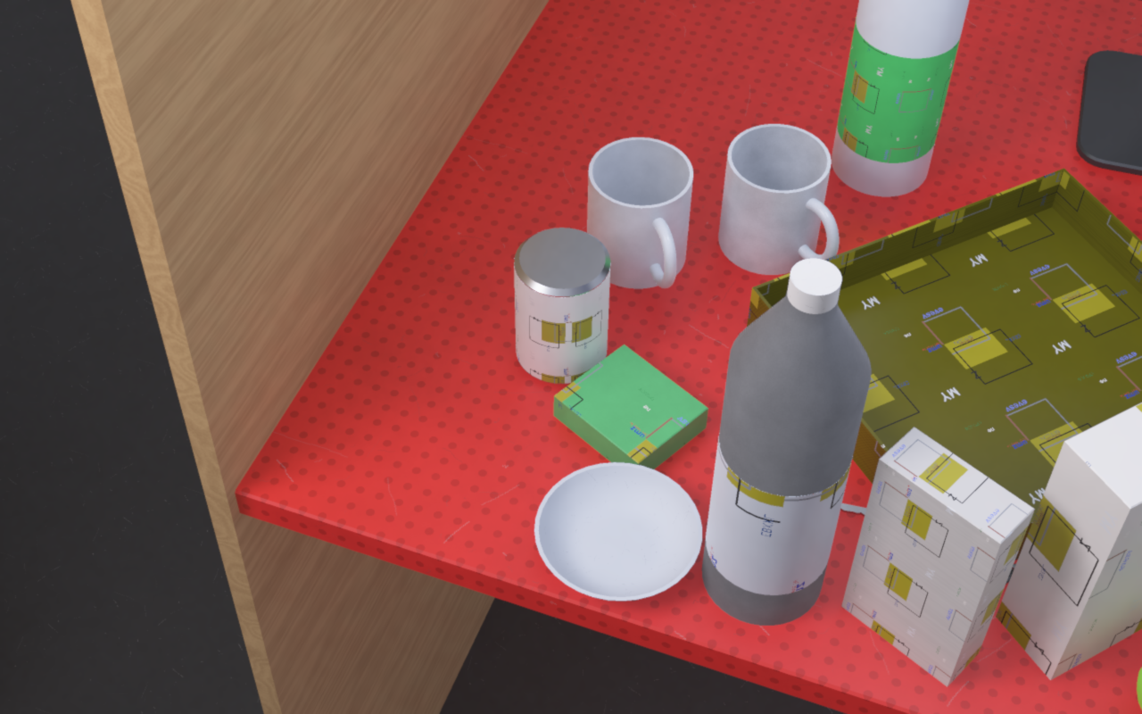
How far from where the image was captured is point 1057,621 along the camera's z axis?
107.4 centimetres

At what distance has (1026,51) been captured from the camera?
1.573m

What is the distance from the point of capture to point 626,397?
1241mm

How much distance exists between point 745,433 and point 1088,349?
0.448m

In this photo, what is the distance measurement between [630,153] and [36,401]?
1.303 metres

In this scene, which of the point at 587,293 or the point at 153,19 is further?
the point at 587,293

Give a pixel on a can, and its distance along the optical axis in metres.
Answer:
(561, 303), 1.208 metres

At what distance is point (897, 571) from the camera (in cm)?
107.2

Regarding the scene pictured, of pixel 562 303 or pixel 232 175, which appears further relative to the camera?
pixel 562 303

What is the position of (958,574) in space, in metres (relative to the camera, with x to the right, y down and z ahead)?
(0.248, 0.139, 1.024)

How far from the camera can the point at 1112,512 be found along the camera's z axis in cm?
97.6

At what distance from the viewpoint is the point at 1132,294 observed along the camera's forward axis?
53.26 inches

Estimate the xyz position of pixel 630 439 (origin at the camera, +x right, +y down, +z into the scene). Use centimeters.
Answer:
(4.5, 6.3, 121.4)

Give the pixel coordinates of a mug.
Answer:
(641, 228)

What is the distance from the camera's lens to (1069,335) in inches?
52.01

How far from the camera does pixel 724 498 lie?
106.1 centimetres

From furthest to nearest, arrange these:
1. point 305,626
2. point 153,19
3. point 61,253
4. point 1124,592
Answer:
point 61,253
point 305,626
point 1124,592
point 153,19

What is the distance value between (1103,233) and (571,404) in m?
0.496

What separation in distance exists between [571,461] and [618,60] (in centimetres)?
49.4
